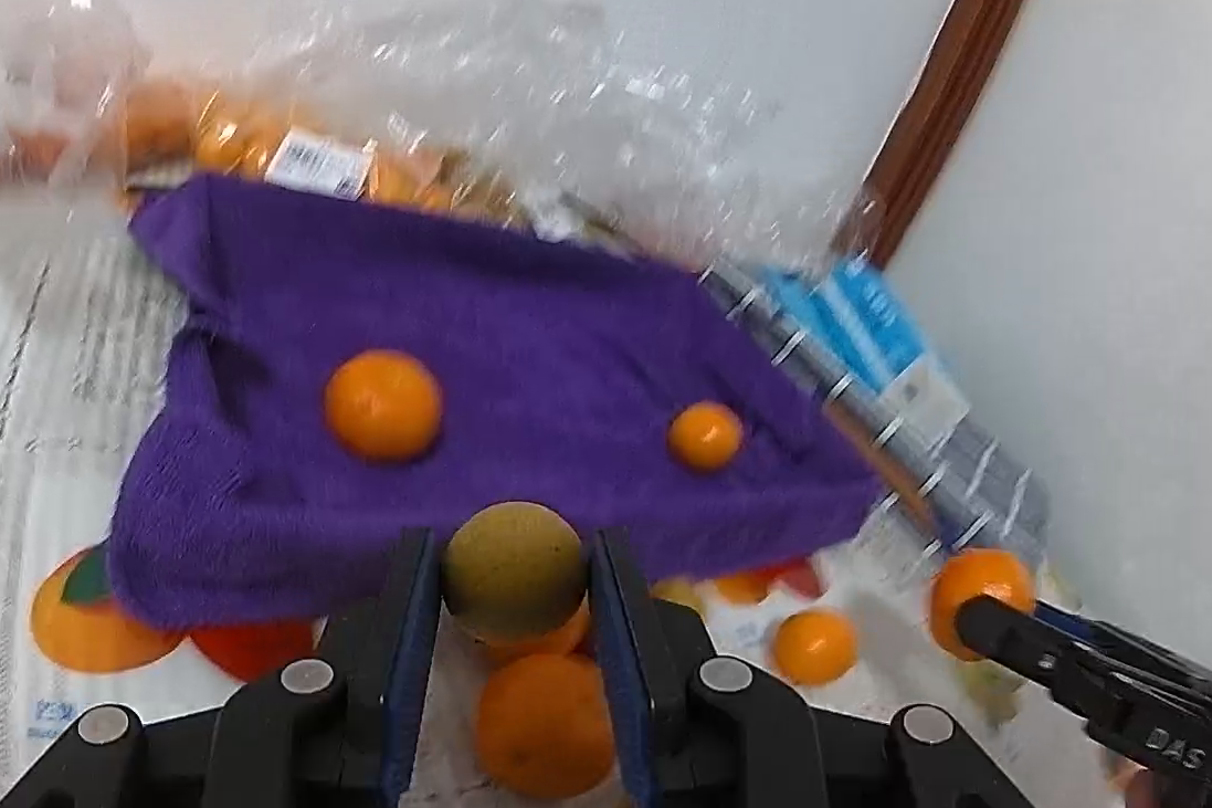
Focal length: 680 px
With focus locked on the tangerine seen at (386, 401), does the small yellow-green fruit seen at (514, 566) sit behind the focus or in front of the focus?

In front of the focus.

Which of the tangerine seen at (386, 401) or the small yellow-green fruit seen at (514, 566) could the wrist camera touch with a shorter straight move?

The small yellow-green fruit.

Should a rope on the tangerine seen at (386, 401) be pulled rightwards to centre it in the frame?

Yes.

